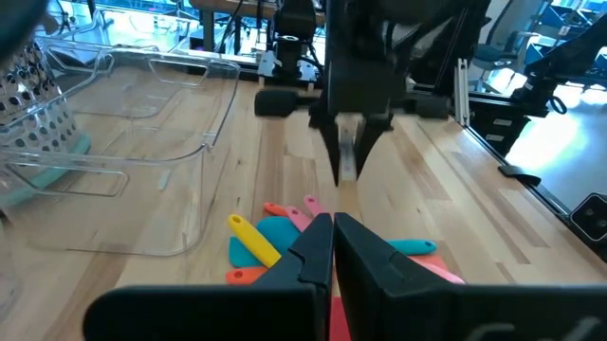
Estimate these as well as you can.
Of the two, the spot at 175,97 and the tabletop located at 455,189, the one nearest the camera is the tabletop located at 455,189.
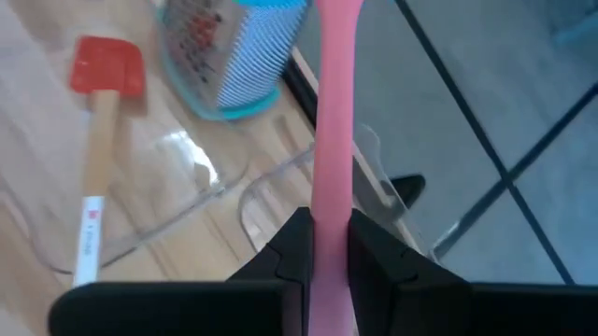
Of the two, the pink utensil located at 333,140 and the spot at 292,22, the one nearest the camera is the pink utensil located at 333,140.
